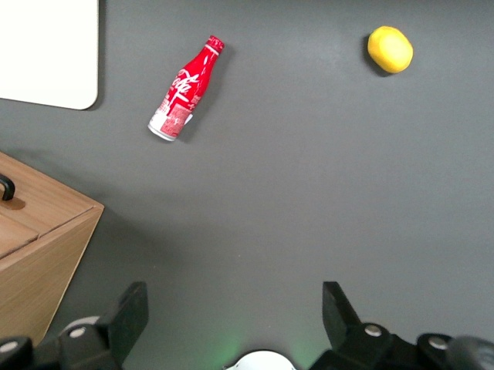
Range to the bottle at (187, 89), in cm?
47.9 cm
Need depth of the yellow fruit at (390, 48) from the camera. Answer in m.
0.474 m
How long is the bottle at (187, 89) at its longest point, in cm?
18.4 cm
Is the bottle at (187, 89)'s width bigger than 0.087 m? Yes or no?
No
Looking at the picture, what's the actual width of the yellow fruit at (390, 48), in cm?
7.8 cm
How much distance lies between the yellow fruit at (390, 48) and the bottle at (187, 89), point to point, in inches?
13.1 in
